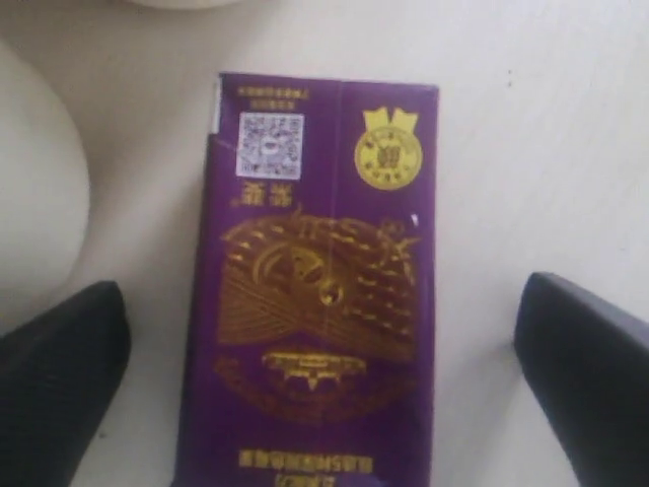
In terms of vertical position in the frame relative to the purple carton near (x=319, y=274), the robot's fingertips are further down.
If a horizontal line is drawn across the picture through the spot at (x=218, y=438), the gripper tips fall above it.
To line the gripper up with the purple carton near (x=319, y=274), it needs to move 0.2 cm to the left.
